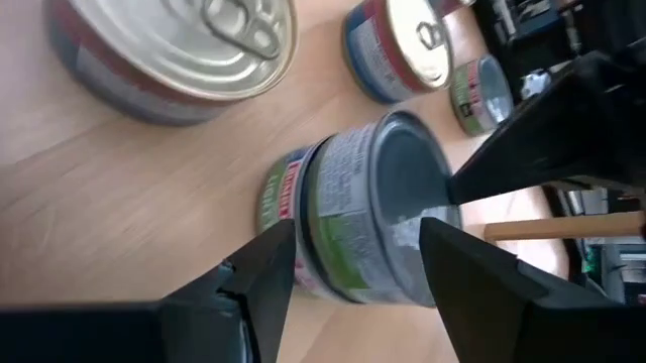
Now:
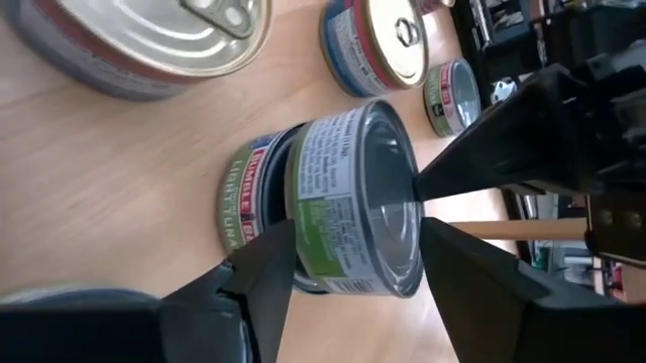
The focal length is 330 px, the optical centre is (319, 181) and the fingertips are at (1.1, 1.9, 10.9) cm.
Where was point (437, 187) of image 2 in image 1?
[472, 188]
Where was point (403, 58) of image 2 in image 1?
[427, 61]
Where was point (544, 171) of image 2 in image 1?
[589, 165]
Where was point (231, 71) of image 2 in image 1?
[262, 91]
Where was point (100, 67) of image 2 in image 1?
[145, 98]
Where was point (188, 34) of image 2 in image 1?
[221, 61]
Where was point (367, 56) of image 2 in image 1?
[392, 63]
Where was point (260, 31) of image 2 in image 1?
[288, 50]
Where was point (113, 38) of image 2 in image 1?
[156, 72]
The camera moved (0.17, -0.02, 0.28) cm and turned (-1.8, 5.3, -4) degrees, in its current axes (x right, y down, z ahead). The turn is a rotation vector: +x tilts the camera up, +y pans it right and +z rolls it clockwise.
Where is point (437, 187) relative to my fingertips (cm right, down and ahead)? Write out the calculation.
Match in image 1: (472, 188)
Lens distortion: small
Without the rotation = (472, 188) rotated by (1.8, -5.3, 4) degrees = (436, 187)
Disparity in x = 436 − 437 = -1 px, too small to triangulate
Depth by eye ≈ 17.6 cm
Right of the camera = (x − centre x) × depth / focal length = (437 − 319) × 17.6 / 330 = 6.3 cm
Down from the camera = (y − centre y) × depth / focal length = (187 − 181) × 17.6 / 330 = 0.3 cm
From the fingertips = (right, down, depth) − fingertips = (6.3, 0.3, 17.6) − (1.1, 1.9, 10.9) = (5.2, -1.6, 6.7) cm
If I closed now, would that point be between the fingertips? no
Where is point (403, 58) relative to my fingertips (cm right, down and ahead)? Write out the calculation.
Match in image 1: (427, 61)
Lens distortion: small
Without the rotation = (427, 61) rotated by (1.8, -5.3, 4) degrees = (403, 59)
Disparity in y = 59 − 58 = 1 px, too small to triangulate
Depth by eye ≈ 23.3 cm
Right of the camera = (x − centre x) × depth / focal length = (403 − 319) × 23.3 / 330 = 5.9 cm
Down from the camera = (y − centre y) × depth / focal length = (58 − 181) × 23.3 / 330 = -8.7 cm
From the fingertips = (right, down, depth) − fingertips = (5.9, -8.7, 23.3) − (1.1, 1.9, 10.9) = (4.8, -10.6, 12.4) cm
If I closed now, would that point be between the fingertips? no
